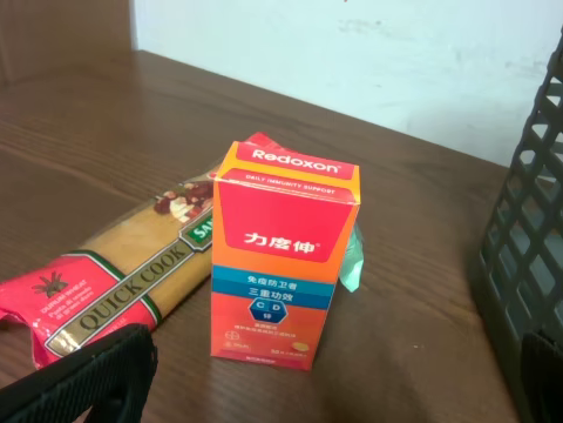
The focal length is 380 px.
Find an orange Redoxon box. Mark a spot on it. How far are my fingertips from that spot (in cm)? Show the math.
Where the fingertips would meet: at (334, 347), depth: about 9.5 cm
Orange Redoxon box: at (286, 200), depth: about 17.7 cm
Ahead = object depth - fingertip depth = 17.7 - 9.5 = 8.2 cm
Right of the fingertips: about -2.3 cm
Down from the fingertips: about -3.9 cm
Total distance = sqrt(ahead^2 + right^2 + down^2) = sqrt(8.2^2 + (-2.3)^2 + (-3.9)^2) = 9.4 cm
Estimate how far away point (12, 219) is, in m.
0.314
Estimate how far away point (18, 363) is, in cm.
22.7
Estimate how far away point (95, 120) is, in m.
0.464
